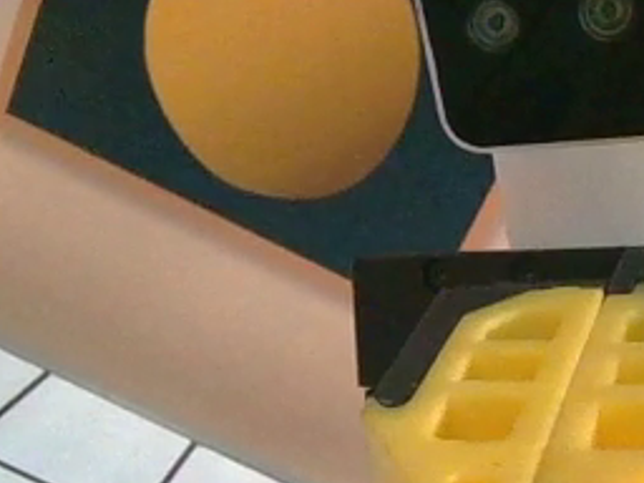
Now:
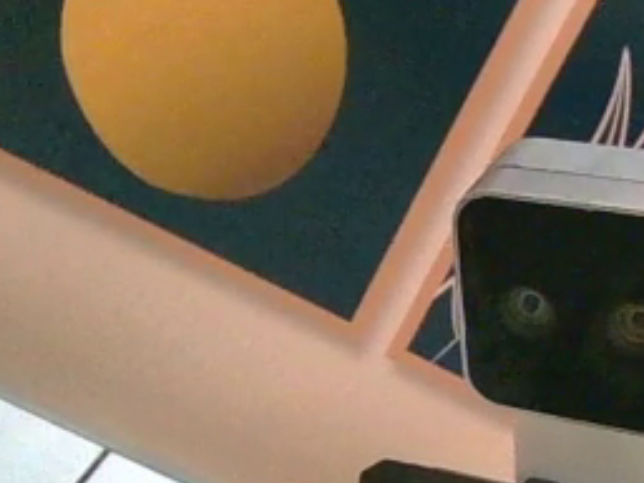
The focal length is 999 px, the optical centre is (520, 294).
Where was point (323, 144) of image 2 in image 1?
[398, 143]
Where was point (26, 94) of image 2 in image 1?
[113, 99]
